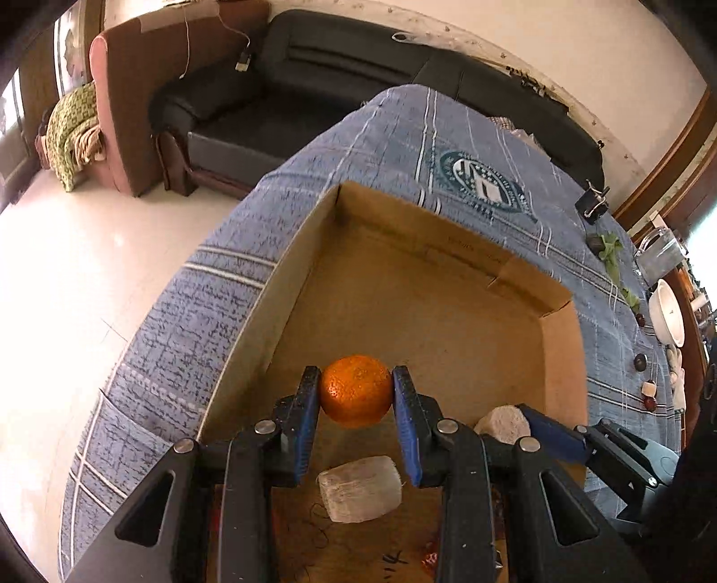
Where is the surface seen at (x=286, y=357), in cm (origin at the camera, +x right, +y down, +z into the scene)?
(-3.6, 2.7, 13.3)

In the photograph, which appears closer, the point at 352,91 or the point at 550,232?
the point at 550,232

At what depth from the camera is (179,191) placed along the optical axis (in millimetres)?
1061

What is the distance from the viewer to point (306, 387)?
9.7 cm

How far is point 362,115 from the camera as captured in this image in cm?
28.4

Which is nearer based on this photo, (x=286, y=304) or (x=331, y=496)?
(x=331, y=496)

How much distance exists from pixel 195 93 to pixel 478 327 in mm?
1237

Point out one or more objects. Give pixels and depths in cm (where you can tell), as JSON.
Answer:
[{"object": "black sofa", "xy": [314, 90], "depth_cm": 96.5}, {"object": "glass jar", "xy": [659, 256]}, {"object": "orange mandarin", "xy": [356, 390], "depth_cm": 9.8}, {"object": "white bowl", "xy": [670, 316]}, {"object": "open cardboard box", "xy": [448, 314], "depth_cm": 17.2}, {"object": "blue plaid cloth", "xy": [179, 359], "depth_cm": 11.3}]

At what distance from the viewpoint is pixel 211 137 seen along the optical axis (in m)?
0.767

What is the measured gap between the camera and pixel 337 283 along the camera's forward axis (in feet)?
0.530

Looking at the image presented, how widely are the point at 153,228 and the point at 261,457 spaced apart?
132.3 centimetres

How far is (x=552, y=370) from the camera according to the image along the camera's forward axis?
17.0 centimetres

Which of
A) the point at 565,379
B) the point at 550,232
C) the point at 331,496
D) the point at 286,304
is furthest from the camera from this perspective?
the point at 550,232

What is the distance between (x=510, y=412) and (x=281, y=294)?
13.5 cm

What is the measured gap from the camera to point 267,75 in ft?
3.053

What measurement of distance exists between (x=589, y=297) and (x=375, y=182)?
283mm

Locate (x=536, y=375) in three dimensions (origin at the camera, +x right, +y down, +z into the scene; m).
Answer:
(0.134, 0.054, 0.170)

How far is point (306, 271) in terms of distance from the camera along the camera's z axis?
15.3cm
